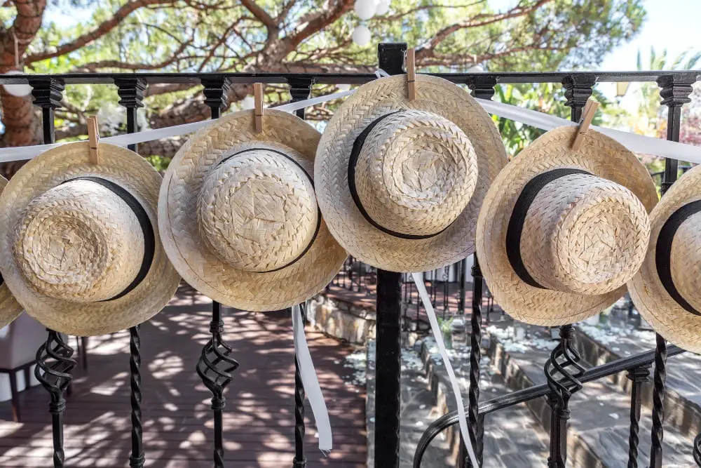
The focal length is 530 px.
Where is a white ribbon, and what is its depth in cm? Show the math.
Location: (312, 382)
Endpoints: (292, 306), (327, 452)
Apparent size = √((327 − 292)² + (452 − 306)²) = 150 px
Actual size ≈ 24.6 cm
Depth = focal length × actual size / apparent size = 530 × 24.6 / 150 = 86.9 cm
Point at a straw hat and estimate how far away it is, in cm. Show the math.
Location: (565, 227)
Endpoints: (516, 317), (613, 140)
Apparent size = √((613 − 516)² + (317 − 140)²) = 202 px
Actual size ≈ 28.9 cm
Depth = focal length × actual size / apparent size = 530 × 28.9 / 202 = 75.8 cm
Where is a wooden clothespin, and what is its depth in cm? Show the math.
Location: (584, 123)
Endpoints: (575, 150), (593, 99)
Apparent size = √((593 − 575)² + (150 − 99)²) = 54 px
Actual size ≈ 7.7 cm
Depth = focal length × actual size / apparent size = 530 × 7.7 / 54 = 75.6 cm
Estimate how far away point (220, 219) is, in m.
0.703
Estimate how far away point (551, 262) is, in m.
0.712
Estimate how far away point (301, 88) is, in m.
0.886
